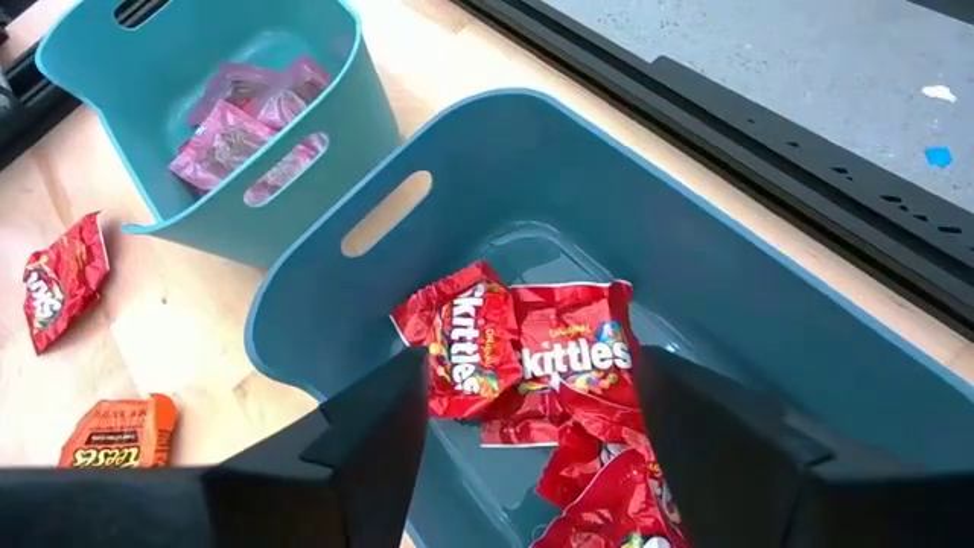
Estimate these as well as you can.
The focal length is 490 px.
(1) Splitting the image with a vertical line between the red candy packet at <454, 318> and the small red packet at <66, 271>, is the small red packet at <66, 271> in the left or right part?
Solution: Left.
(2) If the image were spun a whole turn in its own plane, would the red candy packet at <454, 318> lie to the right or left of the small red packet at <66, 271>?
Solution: Right.
